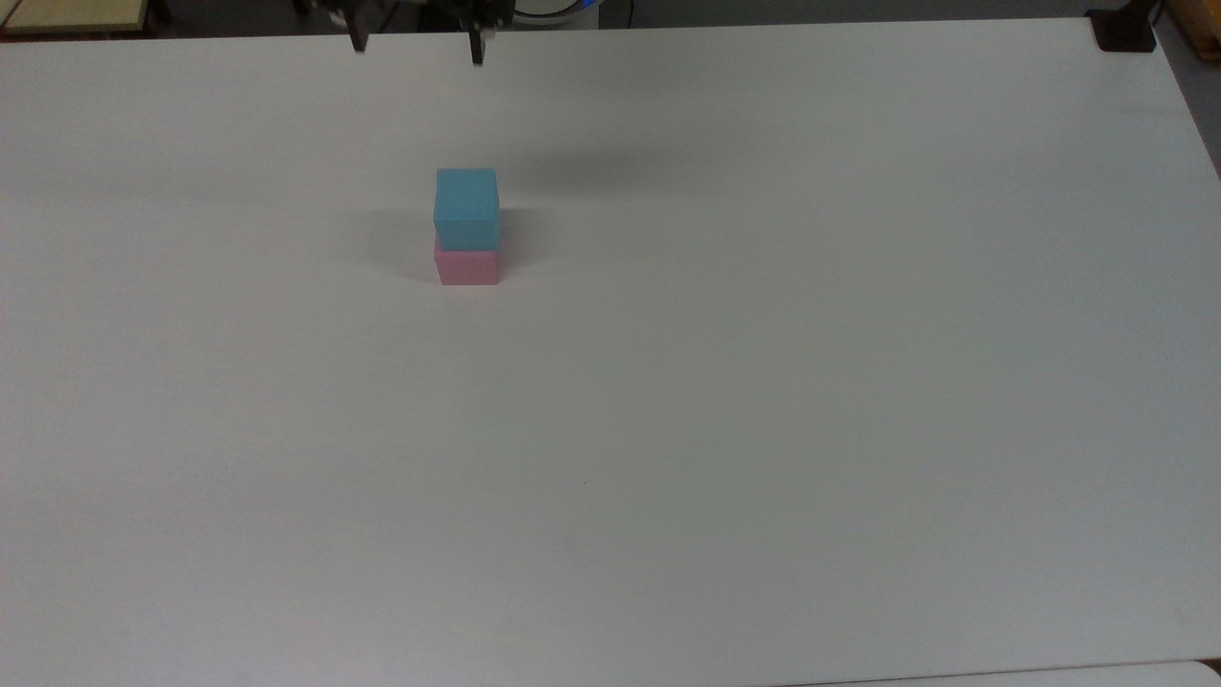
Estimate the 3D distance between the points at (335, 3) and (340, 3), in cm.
0.4
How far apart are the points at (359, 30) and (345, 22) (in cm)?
1.8
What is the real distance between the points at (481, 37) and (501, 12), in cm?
3.7
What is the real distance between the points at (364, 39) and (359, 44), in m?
0.01
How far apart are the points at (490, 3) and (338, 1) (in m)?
0.11
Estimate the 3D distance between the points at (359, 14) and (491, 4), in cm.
11.6
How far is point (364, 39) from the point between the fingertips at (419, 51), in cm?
4.3
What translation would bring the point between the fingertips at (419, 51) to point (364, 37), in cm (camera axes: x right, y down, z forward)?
-4.2, -1.0, -0.2
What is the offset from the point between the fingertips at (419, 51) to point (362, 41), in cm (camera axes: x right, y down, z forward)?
-4.3, -0.6, -0.5
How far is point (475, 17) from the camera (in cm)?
62.1
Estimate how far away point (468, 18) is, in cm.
62.2
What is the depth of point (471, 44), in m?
0.65
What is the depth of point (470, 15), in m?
0.62
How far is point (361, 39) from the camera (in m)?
0.66
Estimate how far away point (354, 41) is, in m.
0.66
